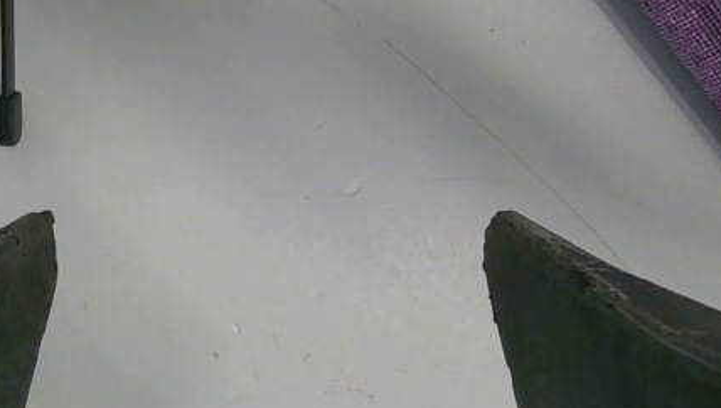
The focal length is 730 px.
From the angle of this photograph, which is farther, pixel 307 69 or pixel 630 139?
pixel 630 139

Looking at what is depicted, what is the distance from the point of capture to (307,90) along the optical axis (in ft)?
1.063

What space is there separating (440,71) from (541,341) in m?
0.233

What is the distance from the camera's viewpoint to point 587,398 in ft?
0.350

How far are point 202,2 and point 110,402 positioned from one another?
0.576 feet

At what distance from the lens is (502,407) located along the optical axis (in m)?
0.331

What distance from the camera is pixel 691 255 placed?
0.360 meters

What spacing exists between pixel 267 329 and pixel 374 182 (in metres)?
0.079

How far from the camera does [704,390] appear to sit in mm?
79

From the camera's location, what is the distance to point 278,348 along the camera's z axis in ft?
1.017

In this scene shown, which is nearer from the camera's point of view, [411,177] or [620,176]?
[411,177]

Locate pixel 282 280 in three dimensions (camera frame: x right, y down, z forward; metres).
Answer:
(-0.034, 0.032, 0.313)

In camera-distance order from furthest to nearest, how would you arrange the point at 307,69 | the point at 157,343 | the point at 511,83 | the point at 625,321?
the point at 511,83 > the point at 307,69 > the point at 157,343 > the point at 625,321

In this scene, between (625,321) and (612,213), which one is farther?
(612,213)

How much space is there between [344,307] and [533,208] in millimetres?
99

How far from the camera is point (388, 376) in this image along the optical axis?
32.0cm

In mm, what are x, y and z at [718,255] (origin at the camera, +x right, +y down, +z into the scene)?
(166, 23, 364)

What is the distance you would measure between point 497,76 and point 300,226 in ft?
0.387

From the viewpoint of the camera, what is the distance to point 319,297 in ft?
1.038

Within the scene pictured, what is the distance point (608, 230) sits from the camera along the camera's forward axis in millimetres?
352

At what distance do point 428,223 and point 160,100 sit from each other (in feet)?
0.429

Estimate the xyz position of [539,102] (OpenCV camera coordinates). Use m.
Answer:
(0.083, -0.049, 0.350)

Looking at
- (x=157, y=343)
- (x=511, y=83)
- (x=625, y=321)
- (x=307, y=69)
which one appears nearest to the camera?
(x=625, y=321)
